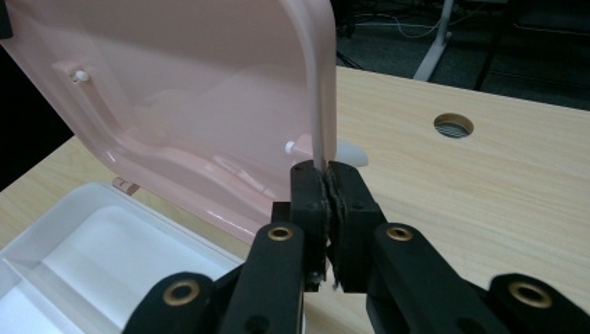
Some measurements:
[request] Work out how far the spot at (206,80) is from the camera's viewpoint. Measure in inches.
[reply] approx. 6.7 inches
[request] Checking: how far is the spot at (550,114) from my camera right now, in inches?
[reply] approx. 15.5 inches
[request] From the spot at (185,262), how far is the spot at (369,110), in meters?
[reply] approx. 0.331 meters
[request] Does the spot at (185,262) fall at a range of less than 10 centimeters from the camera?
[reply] no
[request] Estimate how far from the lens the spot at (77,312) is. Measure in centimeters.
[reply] approx. 20.3 centimeters
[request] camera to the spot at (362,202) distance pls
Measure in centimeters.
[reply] approx. 8.1 centimeters
